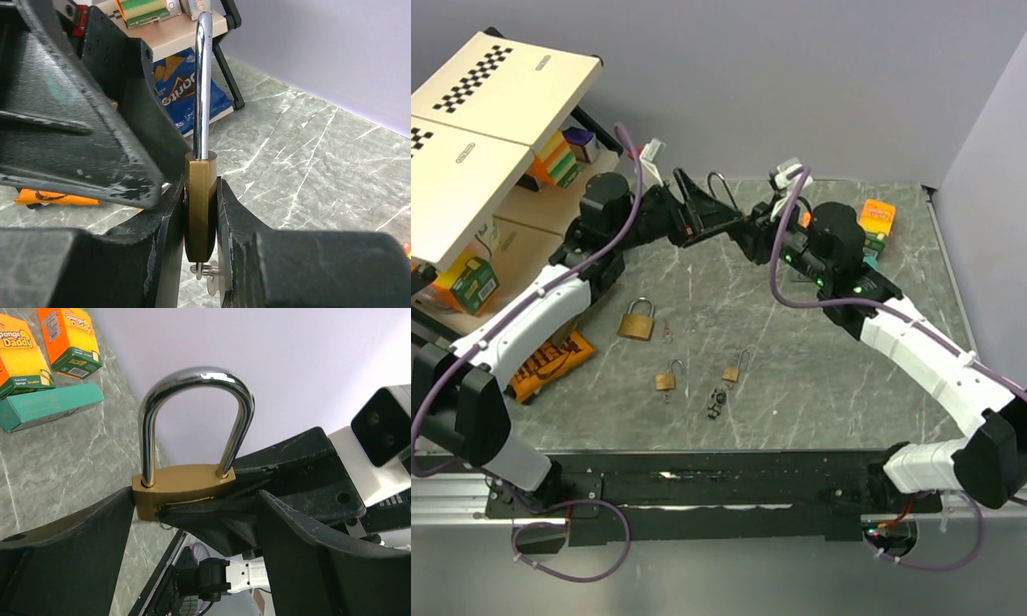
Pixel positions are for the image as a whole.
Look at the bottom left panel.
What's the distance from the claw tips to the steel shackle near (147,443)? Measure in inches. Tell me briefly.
Around 2.0 in, I'd say.

